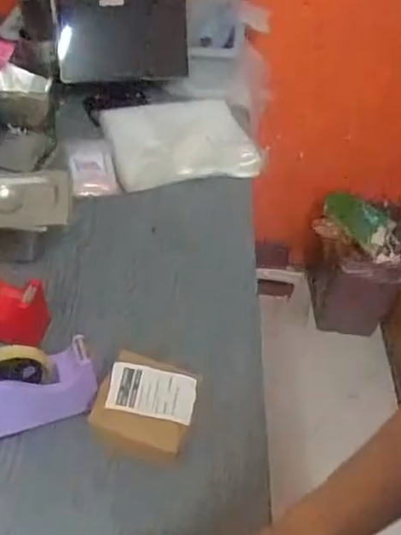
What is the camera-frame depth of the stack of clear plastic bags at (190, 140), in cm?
104.3
